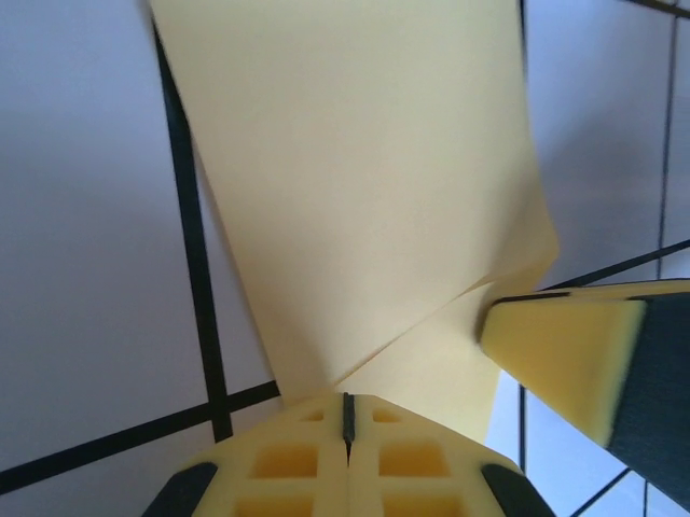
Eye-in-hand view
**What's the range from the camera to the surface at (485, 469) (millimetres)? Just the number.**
62

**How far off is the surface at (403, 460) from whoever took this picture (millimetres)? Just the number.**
72

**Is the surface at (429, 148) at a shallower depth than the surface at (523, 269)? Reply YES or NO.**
YES

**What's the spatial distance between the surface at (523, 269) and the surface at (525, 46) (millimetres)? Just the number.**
67

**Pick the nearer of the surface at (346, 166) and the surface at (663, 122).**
surface at (346, 166)

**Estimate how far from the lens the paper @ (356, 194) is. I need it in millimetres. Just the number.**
99

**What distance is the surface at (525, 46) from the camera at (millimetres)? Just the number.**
125

